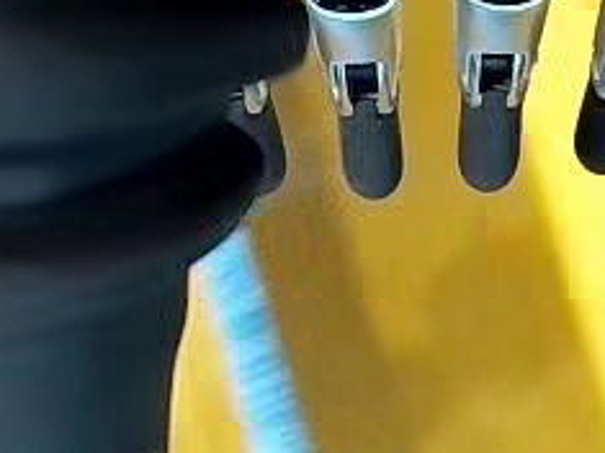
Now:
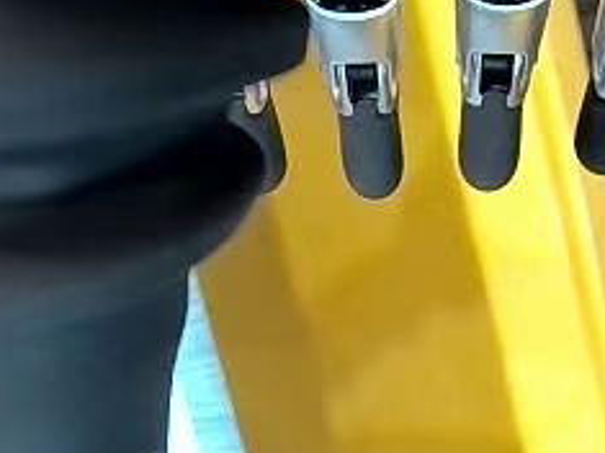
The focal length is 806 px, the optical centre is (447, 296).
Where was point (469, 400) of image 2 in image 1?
[571, 441]
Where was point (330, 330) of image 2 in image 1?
[411, 379]
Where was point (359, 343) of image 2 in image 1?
[443, 390]
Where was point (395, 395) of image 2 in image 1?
[486, 441]
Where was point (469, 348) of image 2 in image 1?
[568, 387]
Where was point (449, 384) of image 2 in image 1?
[546, 427]
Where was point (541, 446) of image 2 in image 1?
out of view
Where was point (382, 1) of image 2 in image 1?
on the gripper
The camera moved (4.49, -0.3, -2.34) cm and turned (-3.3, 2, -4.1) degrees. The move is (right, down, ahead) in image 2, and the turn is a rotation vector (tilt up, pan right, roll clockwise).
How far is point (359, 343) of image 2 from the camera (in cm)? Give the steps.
Same point in image 1: (443, 390)
Lens distortion: small
Corrected for the turn = (443, 390) rotated by (3.3, -2, 4.1) degrees = (410, 342)
Shift in x = 410 - 359 = 51 px
Pixels from centre = 410 - 447 = -37 px
Depth = (focal length × move right - pixels from centre × move ahead) / shift = (806 × 4.49 - (-37) × (-2.34)) / 51 = (3618.94 - 86.58) / 51 = 3532.36 / 51 = 69.3 cm
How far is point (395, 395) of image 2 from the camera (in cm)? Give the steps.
Same point in image 1: (486, 441)
Lens distortion: small
Corrected for the turn = (486, 441) rotated by (3.3, -2, 4.1) degrees = (449, 395)
Shift in x = 449 - 395 = 54 px
Pixels from centre = 449 - 447 = 2 px
Depth = (focal length × move right - pixels from centre × move ahead) / shift = (806 × 4.49 - 2 × (-2.34)) / 54 = (3618.94 - (-4.68)) / 54 = 3623.62 / 54 = 67.1 cm
